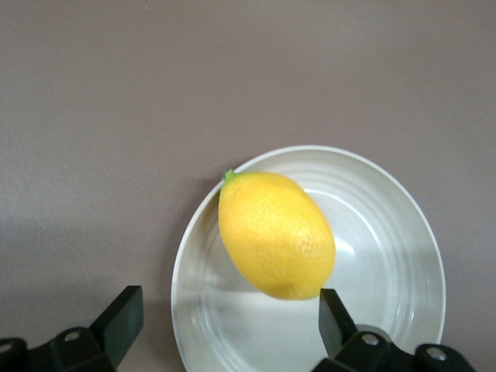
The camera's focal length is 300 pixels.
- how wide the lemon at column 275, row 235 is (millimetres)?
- 64 mm
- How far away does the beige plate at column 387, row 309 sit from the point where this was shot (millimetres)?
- 218 mm
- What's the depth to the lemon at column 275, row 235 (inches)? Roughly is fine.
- 6 in
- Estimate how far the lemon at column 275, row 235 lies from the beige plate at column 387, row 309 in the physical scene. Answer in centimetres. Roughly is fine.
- 13 cm
